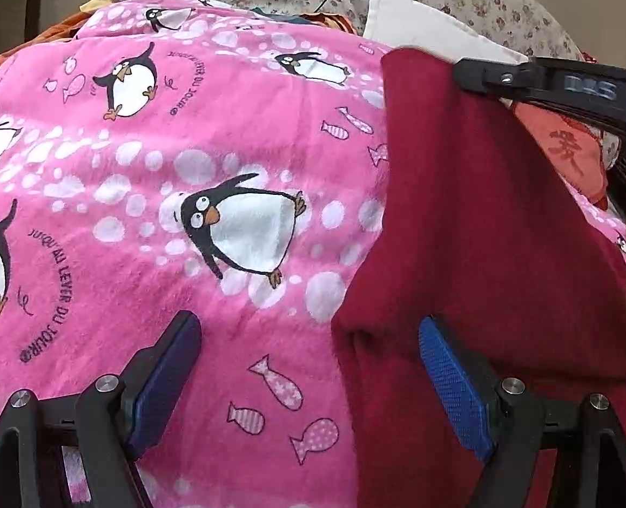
Prompt: Estimate the distance between the camera and pixel column 146, row 440. Answer in inches.
Response: About 2.6 inches.

Prompt: Which has the larger distance to the camera, the dark red garment near column 482, row 228 or pixel column 324, row 87?
Response: Pixel column 324, row 87.

Prompt: How far off is the dark red garment near column 482, row 228 from the pink penguin-print blanket near column 109, row 217, in inches?
Response: About 6.5 inches.

Prompt: Not the pixel distance, the real one: how far is pixel column 146, row 440 from pixel column 47, row 142, in inches?
Response: About 6.6 inches.

Prompt: How far away does the pink penguin-print blanket near column 109, row 217 sit from the point where this was shot, in inches?
Response: About 4.8 inches.

Prompt: Say the depth of pixel column 47, row 142. Answer in inches.
Response: About 5.3 inches.

Prompt: For pixel column 217, row 22 and pixel column 506, row 228, which is farther from the camera?
Response: Pixel column 217, row 22.

